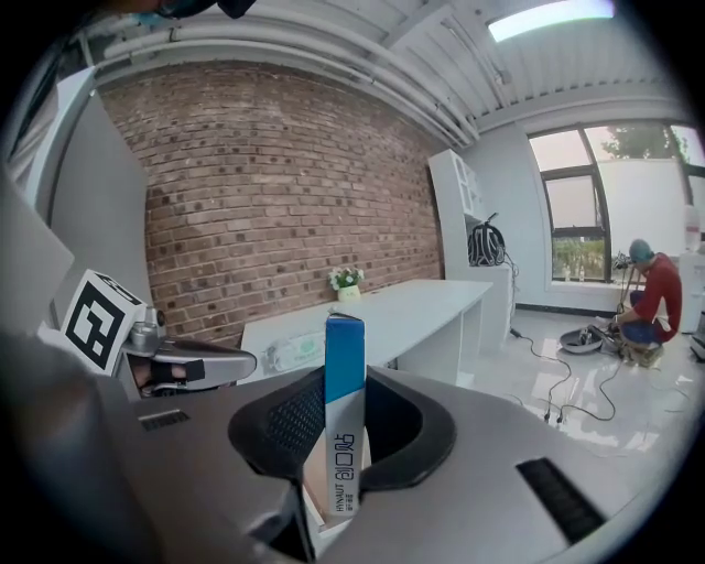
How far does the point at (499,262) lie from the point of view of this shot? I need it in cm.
roughly 126.5 cm
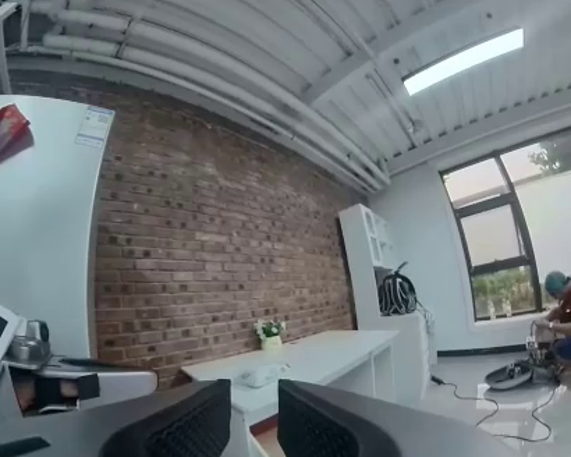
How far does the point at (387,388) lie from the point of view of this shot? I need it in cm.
roughly 111.2 cm
